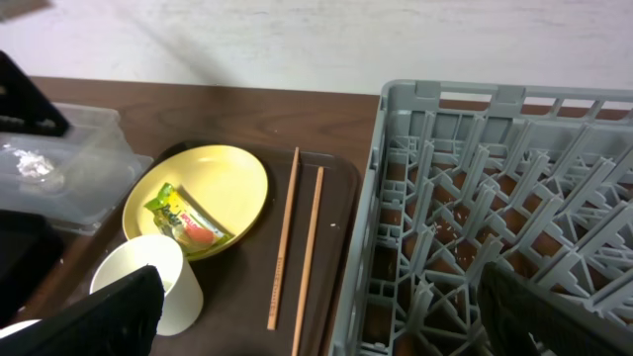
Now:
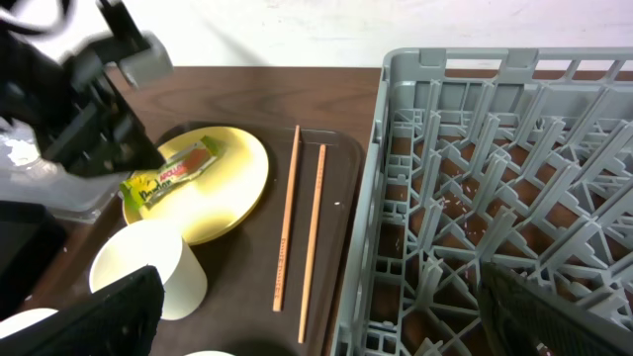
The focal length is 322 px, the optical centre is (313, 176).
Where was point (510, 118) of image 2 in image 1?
[500, 149]
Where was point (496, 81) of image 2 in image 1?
[486, 115]
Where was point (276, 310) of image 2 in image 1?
[270, 328]
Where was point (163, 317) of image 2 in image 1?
[160, 329]
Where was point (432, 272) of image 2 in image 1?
[423, 295]
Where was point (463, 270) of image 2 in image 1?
[453, 294]
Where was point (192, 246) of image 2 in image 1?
[191, 262]
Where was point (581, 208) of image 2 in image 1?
[564, 237]
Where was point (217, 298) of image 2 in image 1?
[212, 314]
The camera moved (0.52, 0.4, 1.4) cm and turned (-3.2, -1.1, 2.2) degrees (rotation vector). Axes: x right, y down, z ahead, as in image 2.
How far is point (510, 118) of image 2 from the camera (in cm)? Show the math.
Same point in image 1: (500, 149)
Lens distortion: small
Without the rotation = (500, 149) rotated by (3.2, 1.1, -2.2) degrees = (508, 123)
Parallax in y = 123 − 118 = 5 px, too small to triangulate
Depth by eye ≈ 39.8 cm
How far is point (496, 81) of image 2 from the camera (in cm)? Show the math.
Same point in image 1: (486, 115)
Lens distortion: small
Without the rotation = (486, 115) rotated by (3.2, 1.1, -2.2) degrees = (493, 88)
Parallax in y = 88 − 81 = 7 px, too small to triangulate
Depth by eye ≈ 38.0 cm
